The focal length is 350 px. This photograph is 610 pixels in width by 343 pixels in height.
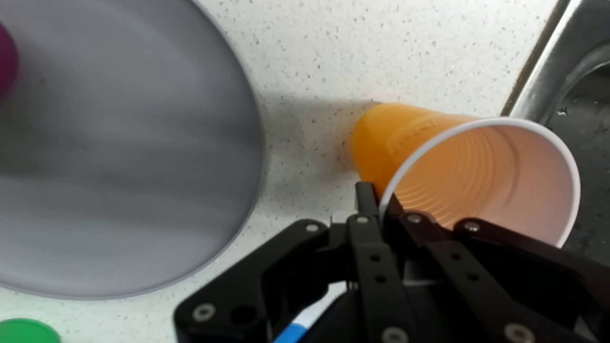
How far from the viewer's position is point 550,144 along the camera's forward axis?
0.491 ft

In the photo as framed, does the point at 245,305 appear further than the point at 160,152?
No

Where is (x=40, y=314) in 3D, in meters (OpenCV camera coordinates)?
(-0.234, 0.129, 0.304)

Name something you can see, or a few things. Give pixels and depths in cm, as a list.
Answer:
- orange cup (482, 176): 19.9 cm

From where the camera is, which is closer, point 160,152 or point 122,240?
point 160,152

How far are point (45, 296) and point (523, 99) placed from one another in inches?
16.16

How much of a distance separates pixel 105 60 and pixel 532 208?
0.862 ft

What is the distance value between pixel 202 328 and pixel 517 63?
28.2cm

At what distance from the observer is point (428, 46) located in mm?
247

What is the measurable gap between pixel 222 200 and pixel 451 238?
19.0 cm

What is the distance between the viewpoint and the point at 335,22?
23.3 centimetres

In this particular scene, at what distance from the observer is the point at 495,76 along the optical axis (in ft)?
0.867

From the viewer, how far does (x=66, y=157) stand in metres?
0.246

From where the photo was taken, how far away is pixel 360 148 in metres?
0.228

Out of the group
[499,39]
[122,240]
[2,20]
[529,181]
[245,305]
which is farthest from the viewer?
[122,240]

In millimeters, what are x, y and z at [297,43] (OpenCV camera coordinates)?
(-7, -84, 235)

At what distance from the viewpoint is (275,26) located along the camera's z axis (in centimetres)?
22.9

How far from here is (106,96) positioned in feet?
0.760
